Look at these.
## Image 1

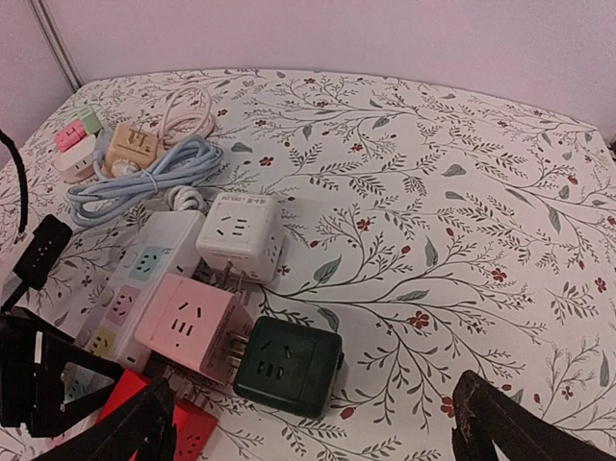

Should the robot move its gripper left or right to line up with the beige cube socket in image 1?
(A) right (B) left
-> (B) left
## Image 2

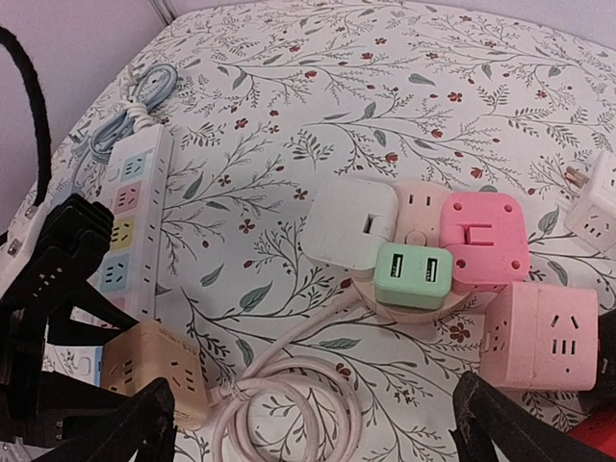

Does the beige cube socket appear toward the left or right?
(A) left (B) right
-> (A) left
